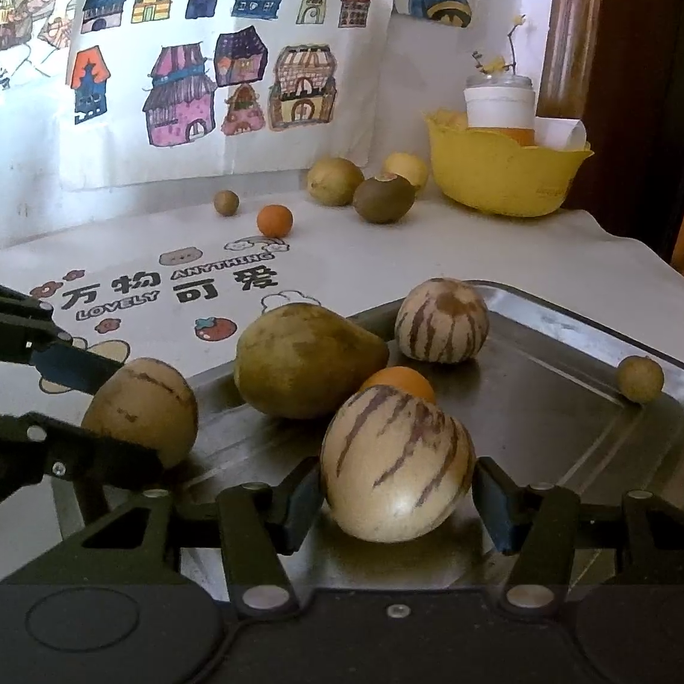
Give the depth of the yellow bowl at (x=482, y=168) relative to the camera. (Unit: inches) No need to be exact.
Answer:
17
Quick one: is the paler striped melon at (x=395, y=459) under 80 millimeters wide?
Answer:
yes
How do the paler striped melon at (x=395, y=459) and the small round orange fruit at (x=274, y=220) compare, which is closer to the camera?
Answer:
paler striped melon
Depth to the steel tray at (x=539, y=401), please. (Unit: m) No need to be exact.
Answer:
0.23
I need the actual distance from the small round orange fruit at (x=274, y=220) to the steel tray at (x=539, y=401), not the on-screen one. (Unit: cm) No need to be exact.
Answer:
28
